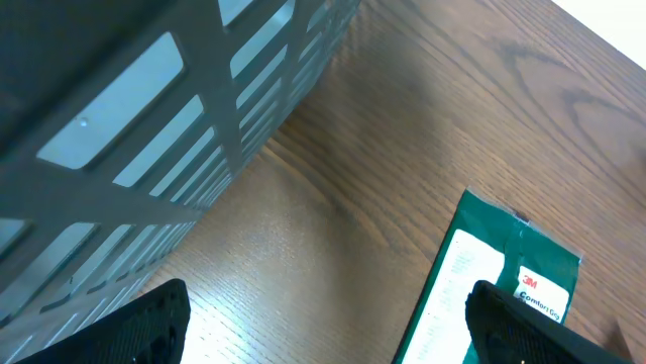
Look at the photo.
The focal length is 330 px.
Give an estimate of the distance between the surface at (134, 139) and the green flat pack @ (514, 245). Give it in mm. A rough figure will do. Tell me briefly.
Straight line: 335 millimetres.
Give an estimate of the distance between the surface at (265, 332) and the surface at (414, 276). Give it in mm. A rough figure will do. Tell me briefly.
Straight line: 136 millimetres.
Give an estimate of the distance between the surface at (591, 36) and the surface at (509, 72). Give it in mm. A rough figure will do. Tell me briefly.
Straight line: 127 millimetres.
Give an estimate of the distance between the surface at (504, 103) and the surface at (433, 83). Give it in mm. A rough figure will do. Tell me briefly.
Straight line: 81 millimetres.
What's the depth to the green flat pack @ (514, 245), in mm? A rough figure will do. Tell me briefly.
Somewhere near 309 millimetres.
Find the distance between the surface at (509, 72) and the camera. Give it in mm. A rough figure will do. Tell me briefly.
Around 350 millimetres.
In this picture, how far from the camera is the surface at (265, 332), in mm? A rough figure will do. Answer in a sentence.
The surface at (265, 332) sits about 264 millimetres away.
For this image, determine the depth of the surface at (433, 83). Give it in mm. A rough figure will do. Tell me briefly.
331 millimetres, roughly.
